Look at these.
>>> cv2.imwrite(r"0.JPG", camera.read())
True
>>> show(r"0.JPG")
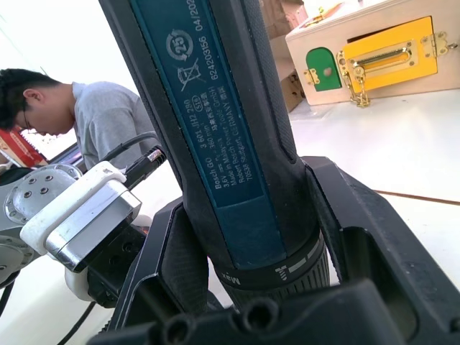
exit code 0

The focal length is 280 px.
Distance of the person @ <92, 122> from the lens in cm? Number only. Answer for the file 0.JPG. 81.9
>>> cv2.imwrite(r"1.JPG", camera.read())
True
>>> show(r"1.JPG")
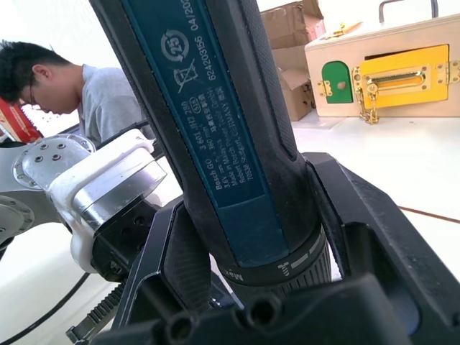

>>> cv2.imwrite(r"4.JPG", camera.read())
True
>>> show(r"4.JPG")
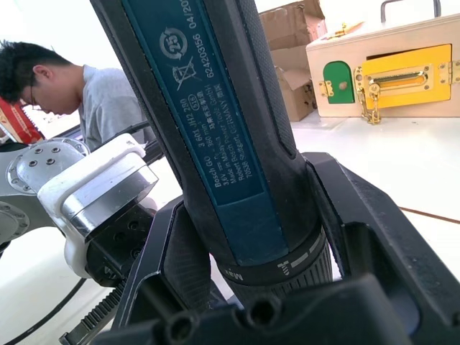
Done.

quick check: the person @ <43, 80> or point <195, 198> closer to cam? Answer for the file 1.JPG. point <195, 198>
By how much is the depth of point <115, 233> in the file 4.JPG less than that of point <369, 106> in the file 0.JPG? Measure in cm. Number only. 24.7
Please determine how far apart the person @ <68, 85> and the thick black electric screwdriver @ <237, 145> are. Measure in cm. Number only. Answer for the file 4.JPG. 97.4
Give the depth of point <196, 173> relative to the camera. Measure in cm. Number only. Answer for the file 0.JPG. 6.7
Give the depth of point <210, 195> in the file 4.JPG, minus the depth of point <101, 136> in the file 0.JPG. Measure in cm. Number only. -71.6
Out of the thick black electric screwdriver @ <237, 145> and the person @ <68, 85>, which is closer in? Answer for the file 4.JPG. thick black electric screwdriver
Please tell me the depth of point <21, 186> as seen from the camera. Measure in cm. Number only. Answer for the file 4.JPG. 18.6
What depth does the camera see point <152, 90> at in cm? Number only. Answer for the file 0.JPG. 6.2
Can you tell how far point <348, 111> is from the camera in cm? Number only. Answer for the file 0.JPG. 41.2
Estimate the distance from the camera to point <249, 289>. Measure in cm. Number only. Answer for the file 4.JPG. 7.9
